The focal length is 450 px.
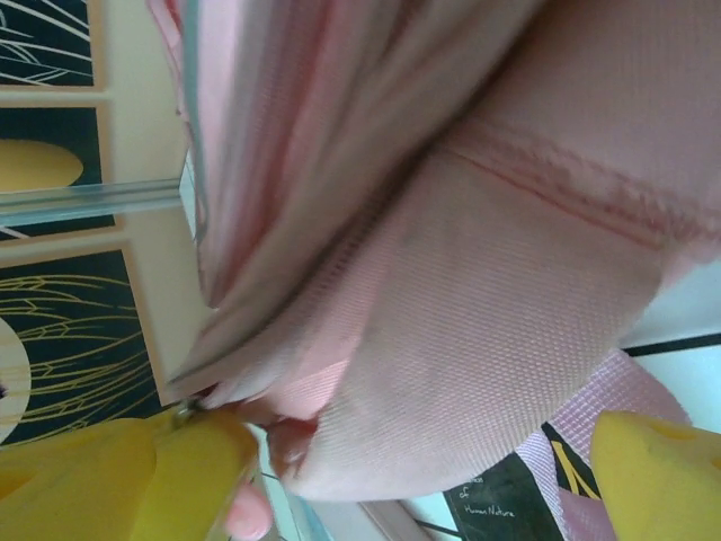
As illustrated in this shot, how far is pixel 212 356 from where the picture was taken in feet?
0.347

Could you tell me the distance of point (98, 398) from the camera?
27.49 inches

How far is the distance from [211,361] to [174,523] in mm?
36

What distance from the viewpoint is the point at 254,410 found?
0.372 feet

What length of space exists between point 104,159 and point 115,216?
12.8 centimetres

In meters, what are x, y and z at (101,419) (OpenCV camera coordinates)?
(-0.405, 0.227, 0.692)

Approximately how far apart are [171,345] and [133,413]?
121 mm

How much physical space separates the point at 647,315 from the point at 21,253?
84.6 centimetres

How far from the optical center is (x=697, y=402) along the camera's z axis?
15.2 cm

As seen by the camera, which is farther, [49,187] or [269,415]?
[49,187]

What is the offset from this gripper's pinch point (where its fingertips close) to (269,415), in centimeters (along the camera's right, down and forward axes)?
(-2.5, 0.1, 2.0)

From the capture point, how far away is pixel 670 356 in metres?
0.156

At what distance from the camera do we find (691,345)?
150mm

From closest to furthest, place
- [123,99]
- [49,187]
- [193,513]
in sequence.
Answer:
[193,513]
[123,99]
[49,187]

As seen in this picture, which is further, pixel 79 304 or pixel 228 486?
pixel 79 304

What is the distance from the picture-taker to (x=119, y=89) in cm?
55.3

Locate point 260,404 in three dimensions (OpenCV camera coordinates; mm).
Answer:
(-25, 32, 112)

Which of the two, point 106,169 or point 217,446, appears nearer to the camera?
point 217,446

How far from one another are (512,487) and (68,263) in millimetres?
766

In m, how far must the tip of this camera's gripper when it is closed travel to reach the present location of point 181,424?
0.049

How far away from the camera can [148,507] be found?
95mm

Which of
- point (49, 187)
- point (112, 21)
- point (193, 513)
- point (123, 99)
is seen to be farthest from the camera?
point (49, 187)

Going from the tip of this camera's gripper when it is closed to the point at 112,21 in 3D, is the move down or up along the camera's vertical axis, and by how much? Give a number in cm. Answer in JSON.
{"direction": "up", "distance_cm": 29.7}

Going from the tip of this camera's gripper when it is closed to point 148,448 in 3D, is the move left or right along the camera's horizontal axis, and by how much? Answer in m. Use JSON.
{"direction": "left", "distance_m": 0.046}

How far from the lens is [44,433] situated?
25.86 inches

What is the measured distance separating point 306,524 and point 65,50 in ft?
2.032

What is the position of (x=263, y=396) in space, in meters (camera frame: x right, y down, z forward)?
(-0.024, 0.030, 0.110)
